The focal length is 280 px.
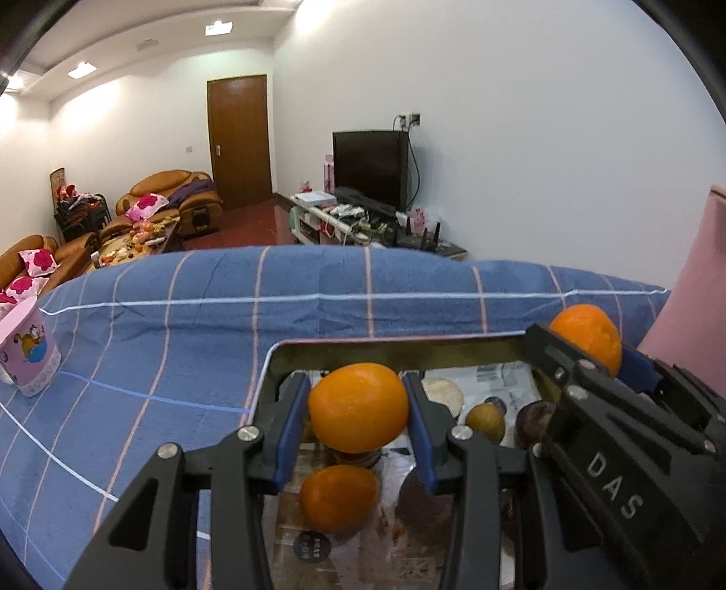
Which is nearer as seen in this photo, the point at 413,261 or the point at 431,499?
the point at 431,499

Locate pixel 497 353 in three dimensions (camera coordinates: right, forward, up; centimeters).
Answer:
(10.4, 18.1, -3.1)

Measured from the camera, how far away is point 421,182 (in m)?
1.388

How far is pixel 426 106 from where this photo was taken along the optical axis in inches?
44.94

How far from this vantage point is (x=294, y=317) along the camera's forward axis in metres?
0.206

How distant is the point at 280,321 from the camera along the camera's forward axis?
206 mm

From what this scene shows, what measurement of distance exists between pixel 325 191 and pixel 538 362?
2314mm

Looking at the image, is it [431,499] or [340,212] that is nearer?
[431,499]

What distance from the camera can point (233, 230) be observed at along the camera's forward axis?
2903 mm

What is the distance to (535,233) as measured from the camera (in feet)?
2.985

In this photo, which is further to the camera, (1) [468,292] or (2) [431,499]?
(1) [468,292]

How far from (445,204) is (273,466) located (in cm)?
144.5

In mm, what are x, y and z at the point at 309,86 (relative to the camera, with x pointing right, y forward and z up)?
(-463, 2126, 2280)

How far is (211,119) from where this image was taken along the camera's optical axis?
2.865 metres

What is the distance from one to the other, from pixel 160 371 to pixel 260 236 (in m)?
2.761

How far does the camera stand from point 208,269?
22.4cm

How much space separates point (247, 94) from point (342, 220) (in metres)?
3.308
